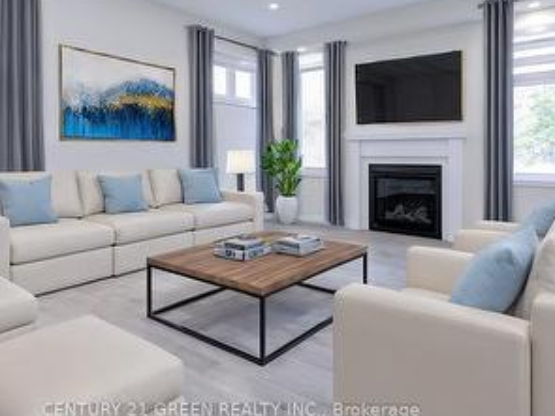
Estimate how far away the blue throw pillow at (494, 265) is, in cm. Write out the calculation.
Opposite edges: (523, 226), (482, 309)
Physical size ≈ 30.5 cm
Apparent size = √((523 - 482)² + (309 - 226)²) = 93 px
Focal length ≈ 430 px
Distance from the camera = focal length · physical size / apparent size = 430 · 30.5 / 93 = 141.0 cm
